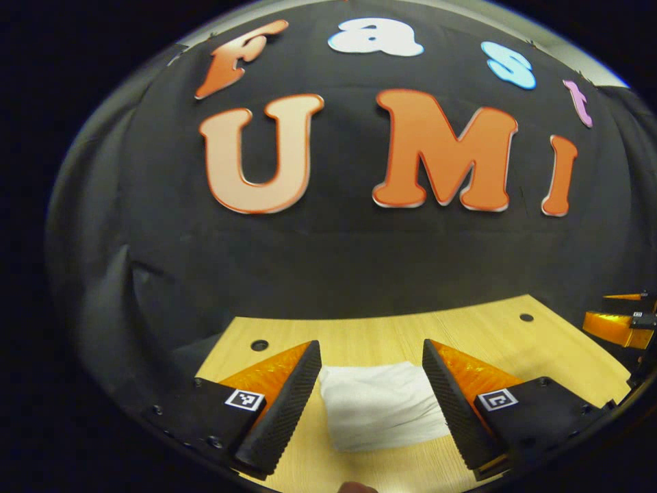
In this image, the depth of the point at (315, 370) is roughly 13.2 cm.
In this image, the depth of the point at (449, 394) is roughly 7.0 cm.
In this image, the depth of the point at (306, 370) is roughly 11.6 cm.
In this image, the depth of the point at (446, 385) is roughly 7.7 cm.
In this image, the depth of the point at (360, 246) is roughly 41.0 cm.
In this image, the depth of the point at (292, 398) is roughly 8.4 cm.
